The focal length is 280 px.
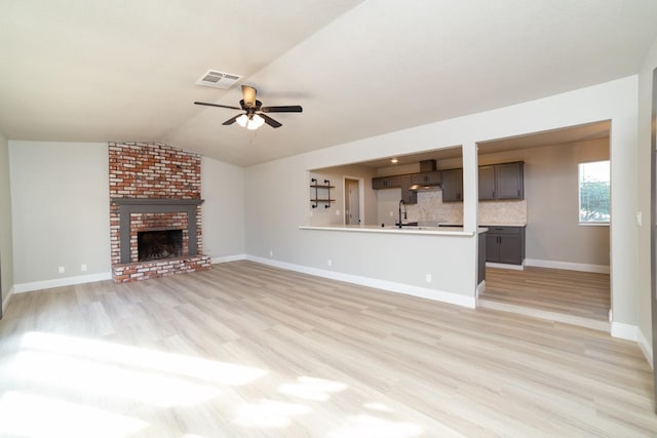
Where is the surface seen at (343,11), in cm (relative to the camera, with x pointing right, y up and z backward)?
(12, 172, -234)

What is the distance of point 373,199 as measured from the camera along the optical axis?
8.11m

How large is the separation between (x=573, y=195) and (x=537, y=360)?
15.0ft

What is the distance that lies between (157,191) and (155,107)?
2.77m

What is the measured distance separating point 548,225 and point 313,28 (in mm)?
5916

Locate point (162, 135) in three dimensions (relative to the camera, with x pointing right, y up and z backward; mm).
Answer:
(-3342, 1676, -5703)

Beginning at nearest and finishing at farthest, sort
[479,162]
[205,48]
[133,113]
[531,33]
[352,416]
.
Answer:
[352,416] < [531,33] < [205,48] < [133,113] < [479,162]

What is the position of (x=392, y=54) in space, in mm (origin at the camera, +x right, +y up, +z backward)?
(619, 1584, -2729)

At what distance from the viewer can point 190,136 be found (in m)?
5.75

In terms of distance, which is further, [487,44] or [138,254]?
[138,254]

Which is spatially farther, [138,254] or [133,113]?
[138,254]

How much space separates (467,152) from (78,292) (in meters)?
6.51

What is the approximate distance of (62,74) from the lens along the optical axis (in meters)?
2.89

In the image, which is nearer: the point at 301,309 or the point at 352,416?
the point at 352,416

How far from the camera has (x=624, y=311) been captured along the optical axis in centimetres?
276

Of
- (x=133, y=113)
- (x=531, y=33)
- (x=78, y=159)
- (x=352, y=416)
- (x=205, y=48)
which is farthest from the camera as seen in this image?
(x=78, y=159)

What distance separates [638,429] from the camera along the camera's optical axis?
1661 mm

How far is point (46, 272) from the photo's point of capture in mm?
5137

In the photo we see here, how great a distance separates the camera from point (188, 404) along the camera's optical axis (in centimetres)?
197

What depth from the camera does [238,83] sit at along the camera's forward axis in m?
3.48

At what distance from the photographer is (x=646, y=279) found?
2.44m

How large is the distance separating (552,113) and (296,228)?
185 inches

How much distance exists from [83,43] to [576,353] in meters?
5.10
